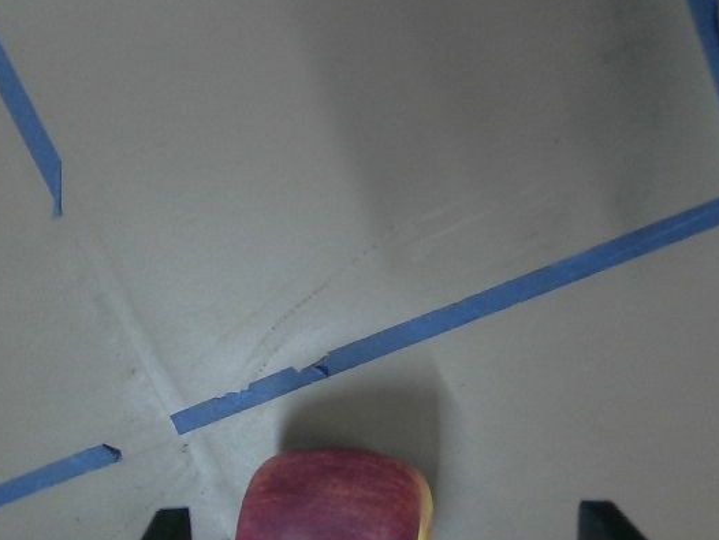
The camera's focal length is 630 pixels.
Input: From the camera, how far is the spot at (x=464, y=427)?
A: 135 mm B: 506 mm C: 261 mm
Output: C
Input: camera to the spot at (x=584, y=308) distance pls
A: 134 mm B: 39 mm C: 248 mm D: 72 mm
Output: C
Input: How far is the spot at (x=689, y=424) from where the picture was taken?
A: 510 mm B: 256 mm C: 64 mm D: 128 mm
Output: B
